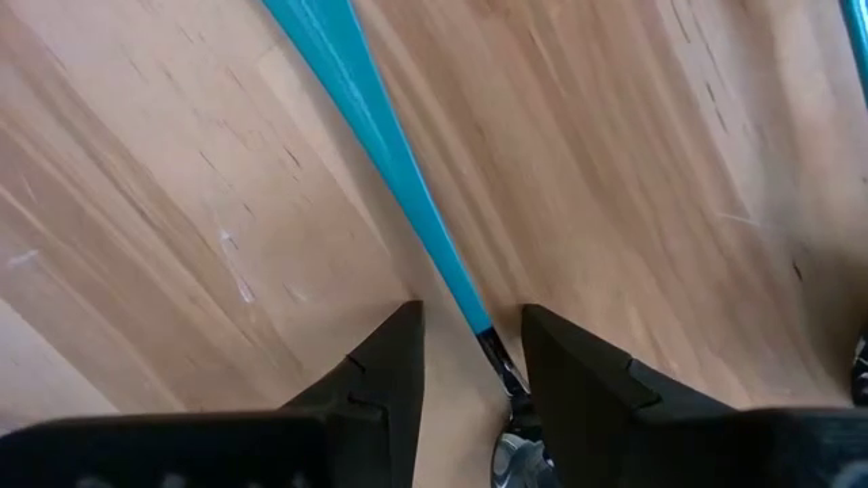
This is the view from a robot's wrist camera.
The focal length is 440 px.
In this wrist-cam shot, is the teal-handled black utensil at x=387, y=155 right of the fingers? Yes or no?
No
